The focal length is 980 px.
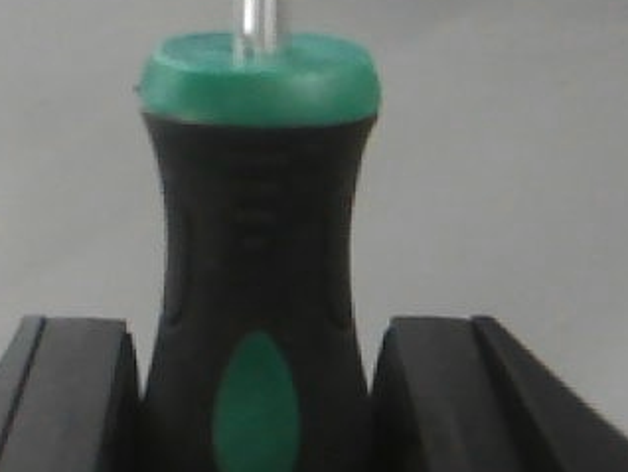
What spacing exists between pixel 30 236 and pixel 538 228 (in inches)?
34.92

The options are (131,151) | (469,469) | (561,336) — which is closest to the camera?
(469,469)

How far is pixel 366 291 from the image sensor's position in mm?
1592

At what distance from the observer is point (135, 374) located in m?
0.104

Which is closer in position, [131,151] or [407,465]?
[407,465]

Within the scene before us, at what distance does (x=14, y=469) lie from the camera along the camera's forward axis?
0.083m

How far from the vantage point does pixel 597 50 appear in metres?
2.028

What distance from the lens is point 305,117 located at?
3.64 inches

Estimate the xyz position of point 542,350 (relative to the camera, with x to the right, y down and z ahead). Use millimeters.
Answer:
(334, 166, 1498)

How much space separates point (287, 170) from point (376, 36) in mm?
2070

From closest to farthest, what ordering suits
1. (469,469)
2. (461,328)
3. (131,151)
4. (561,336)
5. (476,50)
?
1. (469,469)
2. (461,328)
3. (561,336)
4. (131,151)
5. (476,50)

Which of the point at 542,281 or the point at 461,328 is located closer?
the point at 461,328

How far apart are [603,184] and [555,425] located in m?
1.723

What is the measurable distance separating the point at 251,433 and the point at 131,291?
1.565m

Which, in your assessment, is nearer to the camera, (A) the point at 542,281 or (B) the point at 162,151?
(B) the point at 162,151

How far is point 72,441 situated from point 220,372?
17 millimetres

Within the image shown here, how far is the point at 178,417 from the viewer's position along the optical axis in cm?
9.9

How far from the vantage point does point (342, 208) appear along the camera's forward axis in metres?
0.101

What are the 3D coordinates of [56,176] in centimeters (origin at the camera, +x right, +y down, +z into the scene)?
(-49.5, -11.3, 185.6)

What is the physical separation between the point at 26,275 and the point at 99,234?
14.6 cm

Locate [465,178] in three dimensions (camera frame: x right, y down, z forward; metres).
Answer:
(0.270, -0.104, 1.775)

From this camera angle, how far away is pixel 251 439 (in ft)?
0.323

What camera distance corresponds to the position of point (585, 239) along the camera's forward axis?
64.91 inches
